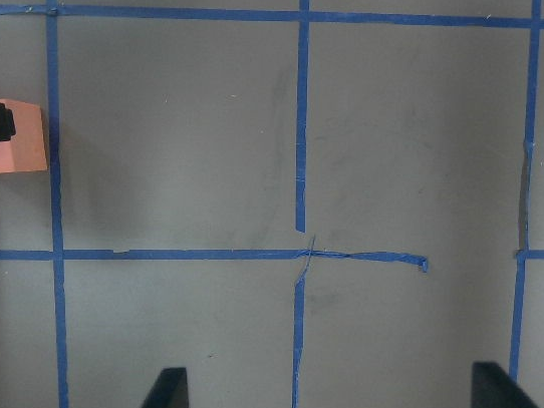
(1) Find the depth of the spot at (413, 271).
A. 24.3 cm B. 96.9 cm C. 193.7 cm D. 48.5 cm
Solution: D
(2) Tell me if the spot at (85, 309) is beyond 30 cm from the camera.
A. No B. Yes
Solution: B
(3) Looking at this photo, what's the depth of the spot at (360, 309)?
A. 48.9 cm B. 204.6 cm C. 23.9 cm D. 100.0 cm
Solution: A
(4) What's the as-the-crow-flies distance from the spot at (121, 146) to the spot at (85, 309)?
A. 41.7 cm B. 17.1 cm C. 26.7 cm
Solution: B
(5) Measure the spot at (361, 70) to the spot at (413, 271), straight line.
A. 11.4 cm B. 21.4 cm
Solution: B
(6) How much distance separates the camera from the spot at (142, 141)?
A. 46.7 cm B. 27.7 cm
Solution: A
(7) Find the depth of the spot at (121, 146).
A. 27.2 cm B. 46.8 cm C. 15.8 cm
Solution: B
